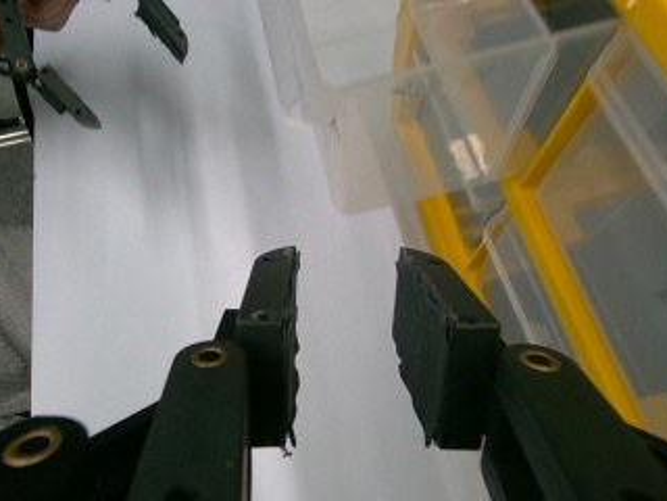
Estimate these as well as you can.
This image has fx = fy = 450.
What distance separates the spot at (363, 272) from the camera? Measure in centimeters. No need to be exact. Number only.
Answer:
32
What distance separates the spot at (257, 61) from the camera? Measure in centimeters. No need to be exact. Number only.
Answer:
41
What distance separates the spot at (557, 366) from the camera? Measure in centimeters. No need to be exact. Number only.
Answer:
7
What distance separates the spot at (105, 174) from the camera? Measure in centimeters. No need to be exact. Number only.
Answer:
36
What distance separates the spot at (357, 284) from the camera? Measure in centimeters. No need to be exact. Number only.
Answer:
32
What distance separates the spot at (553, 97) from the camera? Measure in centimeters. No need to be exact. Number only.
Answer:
15
